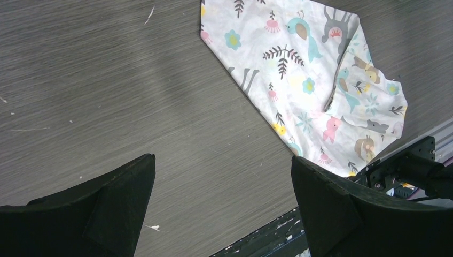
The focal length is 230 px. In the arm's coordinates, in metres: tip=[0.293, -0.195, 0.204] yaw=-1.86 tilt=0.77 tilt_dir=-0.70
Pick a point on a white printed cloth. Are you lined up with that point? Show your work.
White printed cloth: at (288, 45)
Going straight down, the gripper lands at: (176, 120)
Offset right in the picture ≈ 0.171 m
Offset up in the picture ≈ 0.107 m
Picture right, in the arm's axes = (cos(yaw), sin(yaw)) = (cos(-1.86), sin(-1.86)) = (-0.285, -0.958)
Picture up, in the arm's axes = (-sin(yaw), cos(yaw)) = (0.958, -0.285)
Move = offset right × picture right + offset up × picture up = 0.171 × (-0.285, -0.958) + 0.107 × (0.958, -0.285) = (0.054, -0.194) m
Goal = tip + move = (0.293, -0.195) + (0.054, -0.194) = (0.347, -0.389) m
Length of the move = √(0.054² + (-0.194)²) = 0.201 m
Lined up (within 0.02 m)? 0.201 ≥ 0.02, so no
